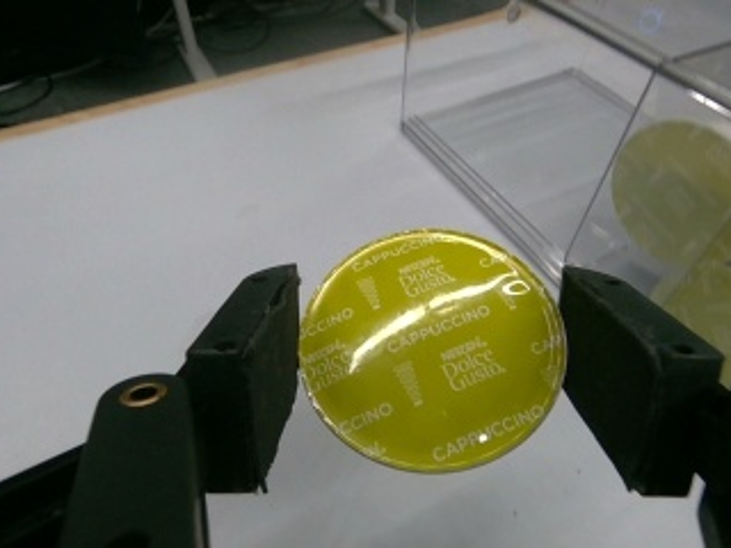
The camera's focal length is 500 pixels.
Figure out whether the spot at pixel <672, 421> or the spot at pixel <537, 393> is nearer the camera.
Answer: The closer one is the spot at pixel <672, 421>.
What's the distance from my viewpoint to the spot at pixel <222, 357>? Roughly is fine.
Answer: Roughly 3 inches.
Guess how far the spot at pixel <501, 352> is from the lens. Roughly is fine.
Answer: It's 4 inches away.
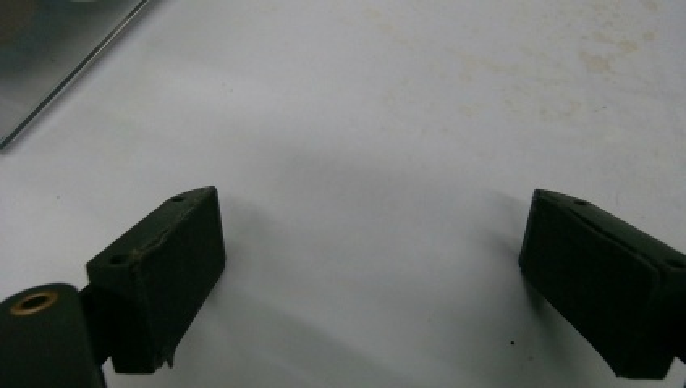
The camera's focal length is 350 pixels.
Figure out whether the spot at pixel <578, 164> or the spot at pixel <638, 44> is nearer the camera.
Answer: The closer one is the spot at pixel <578, 164>.
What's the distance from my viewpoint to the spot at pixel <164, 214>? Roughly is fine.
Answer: Roughly 3 inches.
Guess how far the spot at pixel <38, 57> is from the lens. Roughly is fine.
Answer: It's 7 inches away.
